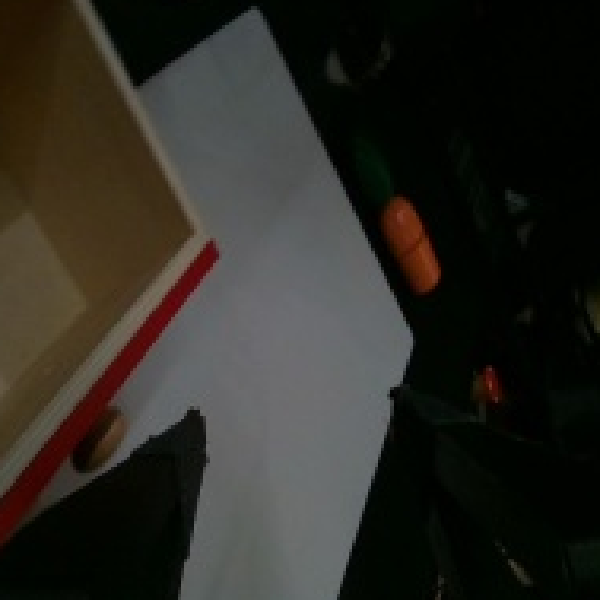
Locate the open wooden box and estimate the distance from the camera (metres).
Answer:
(14, 255), 0.214 metres

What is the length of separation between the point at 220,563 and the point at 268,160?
0.214 m

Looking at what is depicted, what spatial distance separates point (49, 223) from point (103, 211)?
0.120 feet

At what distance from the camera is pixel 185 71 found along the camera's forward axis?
1.081 ft

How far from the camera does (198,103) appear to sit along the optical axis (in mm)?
332

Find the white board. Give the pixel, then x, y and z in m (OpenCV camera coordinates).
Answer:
[280,350], at (-0.013, 0.026, 0.335)

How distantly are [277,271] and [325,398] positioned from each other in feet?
0.251

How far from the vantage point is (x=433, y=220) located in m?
0.563

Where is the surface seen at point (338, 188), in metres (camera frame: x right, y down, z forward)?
(0.032, -0.070, 0.430)

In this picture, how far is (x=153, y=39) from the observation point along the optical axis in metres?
0.317

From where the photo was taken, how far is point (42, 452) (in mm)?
128

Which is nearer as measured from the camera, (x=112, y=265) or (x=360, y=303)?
(x=112, y=265)

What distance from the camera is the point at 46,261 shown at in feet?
0.732

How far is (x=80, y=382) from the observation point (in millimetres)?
142

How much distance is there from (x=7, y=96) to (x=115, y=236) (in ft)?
0.187

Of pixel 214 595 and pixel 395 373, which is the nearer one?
pixel 214 595

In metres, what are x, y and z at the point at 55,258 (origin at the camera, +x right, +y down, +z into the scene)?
(-0.112, -0.014, 0.226)

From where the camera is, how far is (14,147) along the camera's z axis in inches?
8.21
